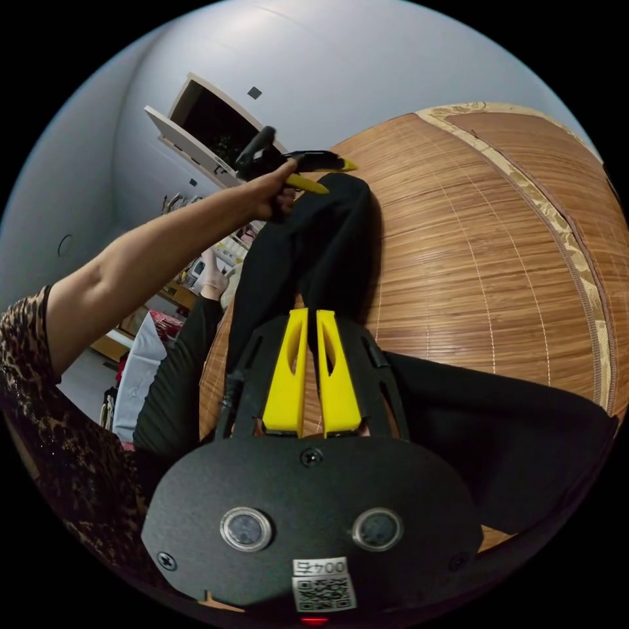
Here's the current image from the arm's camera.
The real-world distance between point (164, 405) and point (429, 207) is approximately 83 cm.
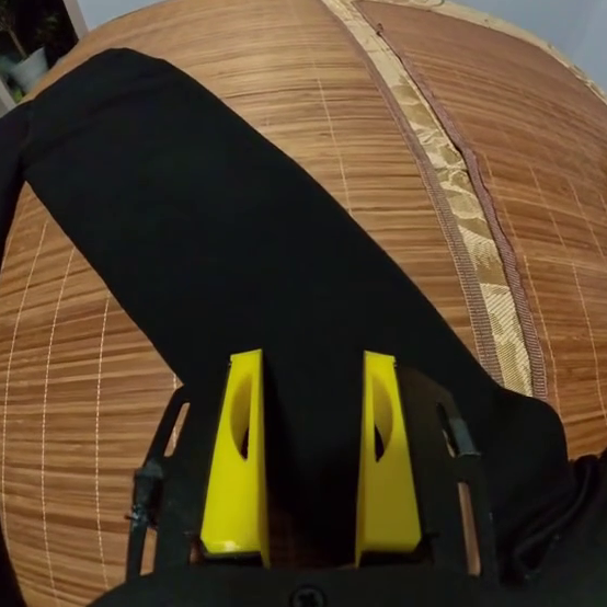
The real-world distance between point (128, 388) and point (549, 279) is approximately 38 cm.
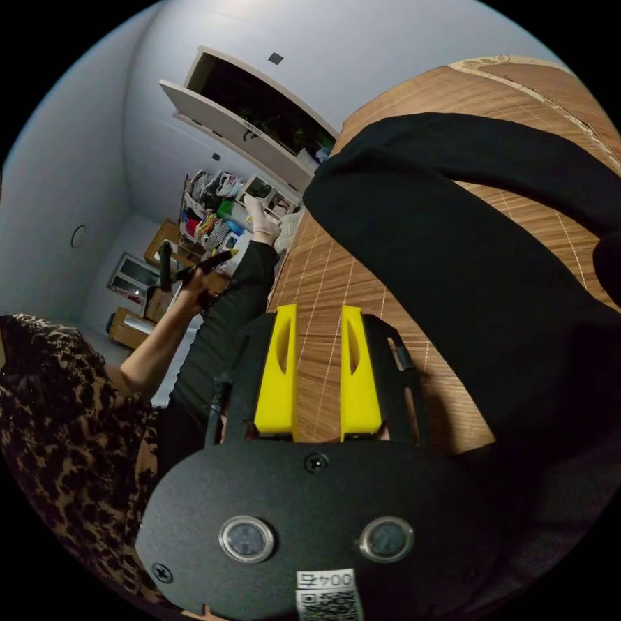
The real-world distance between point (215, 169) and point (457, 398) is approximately 367 cm.
